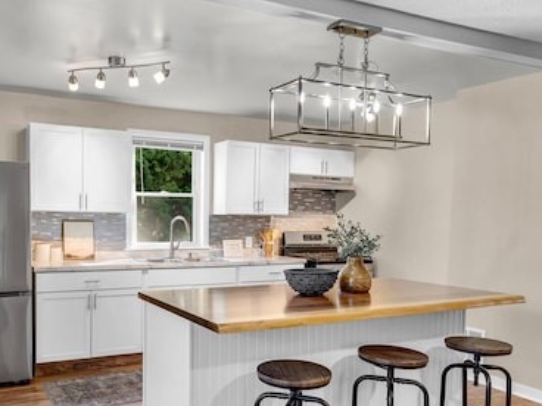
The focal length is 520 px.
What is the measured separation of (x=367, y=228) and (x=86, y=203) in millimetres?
3301

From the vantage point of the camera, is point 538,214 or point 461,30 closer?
point 461,30

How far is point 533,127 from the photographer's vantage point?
4.32 meters

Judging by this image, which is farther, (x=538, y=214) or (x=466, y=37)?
(x=538, y=214)

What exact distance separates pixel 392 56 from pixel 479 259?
1902mm

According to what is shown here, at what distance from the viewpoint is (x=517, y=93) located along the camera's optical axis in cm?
443

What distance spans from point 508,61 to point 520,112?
93cm

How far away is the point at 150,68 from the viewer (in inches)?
151

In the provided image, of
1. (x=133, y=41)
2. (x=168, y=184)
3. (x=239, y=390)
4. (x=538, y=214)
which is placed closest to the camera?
(x=239, y=390)

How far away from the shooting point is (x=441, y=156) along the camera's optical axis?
5.45 m

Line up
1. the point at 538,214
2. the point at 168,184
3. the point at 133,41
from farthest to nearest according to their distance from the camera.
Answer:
the point at 168,184, the point at 538,214, the point at 133,41

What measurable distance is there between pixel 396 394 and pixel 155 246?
10.0 ft

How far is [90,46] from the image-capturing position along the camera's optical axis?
3256 mm

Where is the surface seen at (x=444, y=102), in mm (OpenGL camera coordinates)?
(1670, 995, -5438)

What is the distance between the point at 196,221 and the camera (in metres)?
5.71

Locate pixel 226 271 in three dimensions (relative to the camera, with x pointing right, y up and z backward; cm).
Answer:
(-46, -69, -516)

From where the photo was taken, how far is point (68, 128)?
456 cm

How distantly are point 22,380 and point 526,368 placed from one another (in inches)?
154

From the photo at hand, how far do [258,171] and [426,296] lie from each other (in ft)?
9.97

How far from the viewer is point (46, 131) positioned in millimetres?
4439

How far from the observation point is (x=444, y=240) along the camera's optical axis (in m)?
5.44

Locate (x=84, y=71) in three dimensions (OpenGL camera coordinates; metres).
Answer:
(-1.45, 1.03, -3.84)

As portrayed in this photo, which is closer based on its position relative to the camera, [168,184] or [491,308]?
[491,308]
